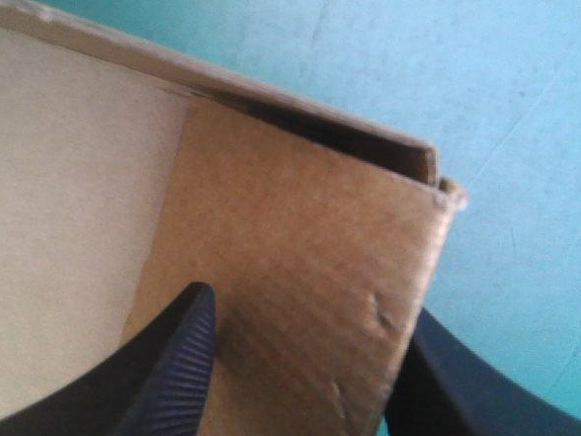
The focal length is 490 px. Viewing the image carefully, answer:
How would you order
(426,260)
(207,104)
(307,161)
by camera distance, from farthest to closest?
(207,104)
(307,161)
(426,260)

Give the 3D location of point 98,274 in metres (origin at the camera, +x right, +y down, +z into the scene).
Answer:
(-0.073, 0.021, 0.188)

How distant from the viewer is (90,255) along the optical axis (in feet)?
0.61

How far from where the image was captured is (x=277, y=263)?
0.11 meters

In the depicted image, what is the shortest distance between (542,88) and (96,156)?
16.4cm

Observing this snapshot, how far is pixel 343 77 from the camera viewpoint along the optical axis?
0.17 metres

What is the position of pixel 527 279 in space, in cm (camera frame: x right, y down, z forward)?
(9.3, 2.4, 19.6)

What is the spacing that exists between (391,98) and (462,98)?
26 millimetres

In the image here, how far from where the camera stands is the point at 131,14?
0.549ft

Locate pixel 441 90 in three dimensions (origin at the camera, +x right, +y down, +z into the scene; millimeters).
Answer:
(55, -47, 177)

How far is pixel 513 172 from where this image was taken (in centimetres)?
18.5

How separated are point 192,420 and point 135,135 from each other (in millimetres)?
107

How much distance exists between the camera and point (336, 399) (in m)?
0.10

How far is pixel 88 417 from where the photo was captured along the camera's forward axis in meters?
0.07

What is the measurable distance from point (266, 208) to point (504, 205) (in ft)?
0.37

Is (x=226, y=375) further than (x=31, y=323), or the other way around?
(x=31, y=323)

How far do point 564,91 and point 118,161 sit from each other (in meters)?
0.17

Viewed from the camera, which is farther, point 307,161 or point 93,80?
point 93,80

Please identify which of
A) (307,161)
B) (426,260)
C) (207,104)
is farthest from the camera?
(207,104)

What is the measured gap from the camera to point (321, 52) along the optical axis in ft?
0.56

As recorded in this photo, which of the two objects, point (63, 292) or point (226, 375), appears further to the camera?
point (63, 292)

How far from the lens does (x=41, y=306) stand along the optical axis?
0.624ft

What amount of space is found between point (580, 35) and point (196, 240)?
6.04 inches
